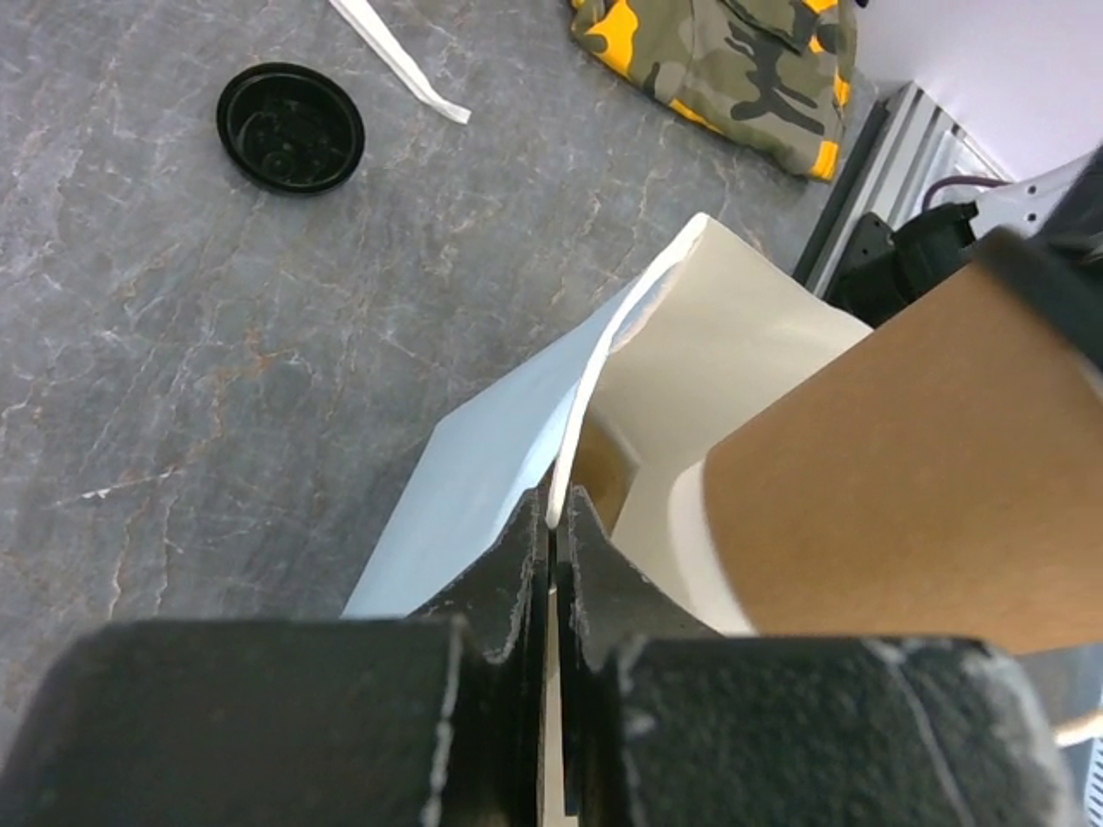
With the gripper opened to 0.13 m, will the black lid fit between the fingers? Answer yes or no. Yes
